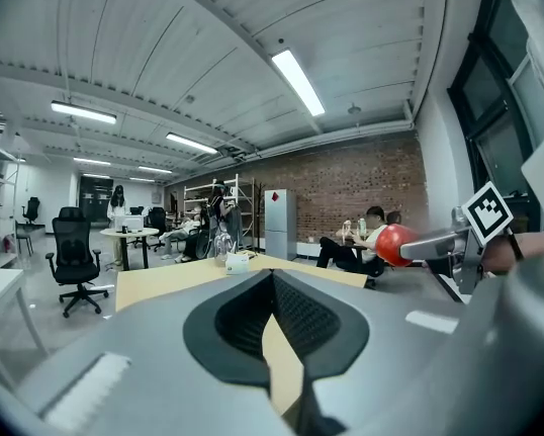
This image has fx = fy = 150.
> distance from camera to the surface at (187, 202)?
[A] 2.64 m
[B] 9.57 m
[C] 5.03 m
C
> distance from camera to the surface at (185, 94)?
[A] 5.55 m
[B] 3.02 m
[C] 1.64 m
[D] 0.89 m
C
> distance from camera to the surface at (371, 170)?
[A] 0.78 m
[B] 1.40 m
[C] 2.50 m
C
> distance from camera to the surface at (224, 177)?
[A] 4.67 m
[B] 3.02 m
A
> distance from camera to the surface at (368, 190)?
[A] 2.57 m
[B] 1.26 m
A
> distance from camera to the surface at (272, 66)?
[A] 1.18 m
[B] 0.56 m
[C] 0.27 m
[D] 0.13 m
A
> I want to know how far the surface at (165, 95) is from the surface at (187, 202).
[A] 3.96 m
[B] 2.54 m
A
